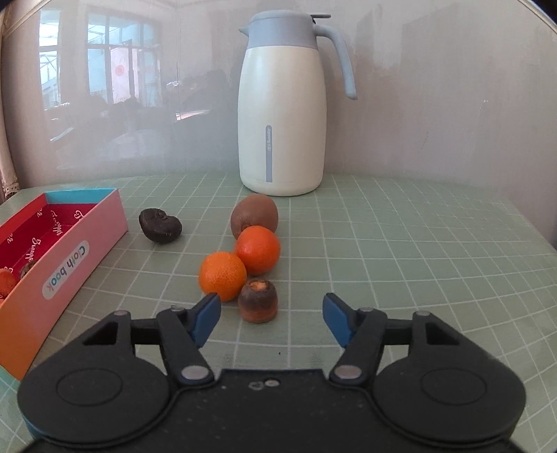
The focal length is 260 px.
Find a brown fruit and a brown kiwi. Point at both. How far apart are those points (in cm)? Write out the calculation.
Brown fruit: pixel (258, 299), depth ≈ 17.6 cm
Brown kiwi: pixel (256, 209), depth ≈ 24.4 cm
Offset in the image plane ≈ 6.9 cm
Depth offset = 24.4 - 17.6 = 6.8 cm
Distance = √(offset in the image plane² + depth offset²) = √(6.9² + 6.8²) = 9.7 cm
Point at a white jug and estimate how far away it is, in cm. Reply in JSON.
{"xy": [281, 96], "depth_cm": 28.7}
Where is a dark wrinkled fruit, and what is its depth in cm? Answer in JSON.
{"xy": [161, 228], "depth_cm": 25.5}
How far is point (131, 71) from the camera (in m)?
0.37
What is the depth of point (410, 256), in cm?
24.6
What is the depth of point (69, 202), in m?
0.28
